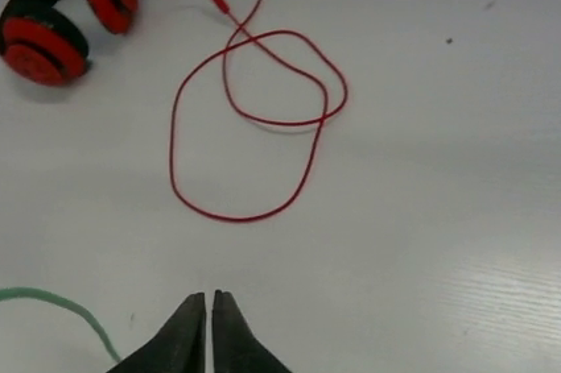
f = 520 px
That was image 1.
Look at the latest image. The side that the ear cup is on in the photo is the left.
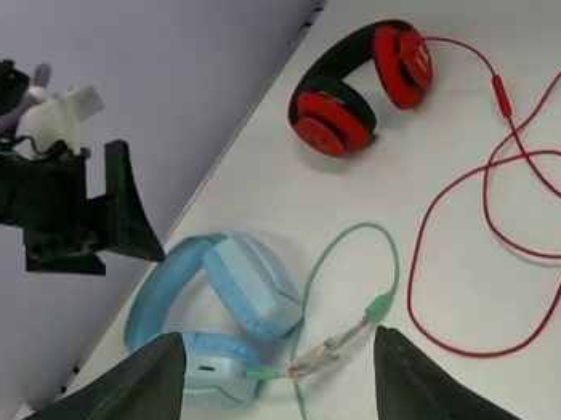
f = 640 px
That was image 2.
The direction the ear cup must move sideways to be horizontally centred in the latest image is left.
